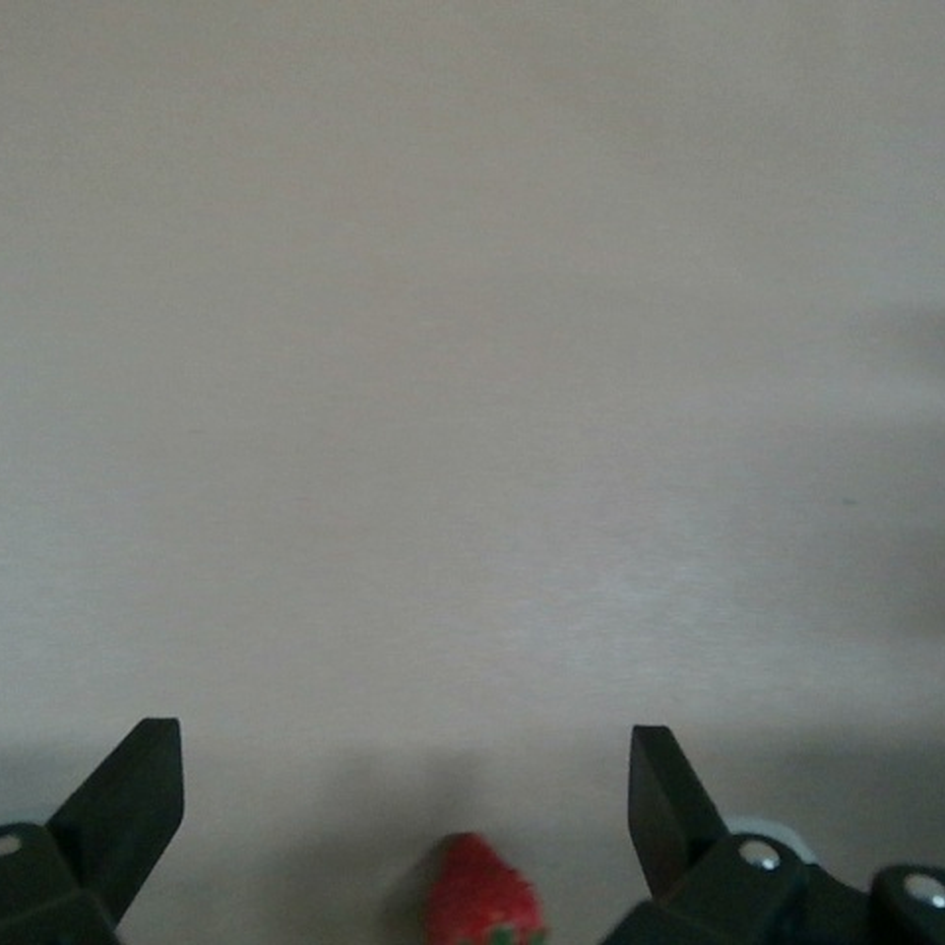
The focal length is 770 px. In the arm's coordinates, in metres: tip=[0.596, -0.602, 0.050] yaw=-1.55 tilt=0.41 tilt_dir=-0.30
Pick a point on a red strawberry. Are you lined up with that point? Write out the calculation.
Red strawberry: pixel (481, 904)
Where the gripper would land: (393, 757)
Error right in the picture ≈ 0.020 m
Error up in the picture ≈ -0.033 m
Picture right, in the arm's axes = (cos(yaw), sin(yaw)) = (cos(-1.55), sin(-1.55)) = (0.021, -1.000)
Picture up, in the arm's axes = (-sin(yaw), cos(yaw)) = (1.000, 0.021)
Move = error right · picture right + error up · picture up = 0.020 · (0.021, -1.000) + (-0.033) · (1.000, 0.021) = (-0.033, -0.021) m
New position = tip + move = (0.596, -0.602) + (-0.033, -0.021) = (0.563, -0.623) m
Distance to move = √((-0.033)² + (-0.021)²) = 0.039 m
Lined up (within 0.02 m)? 0.039 ≥ 0.02, so no
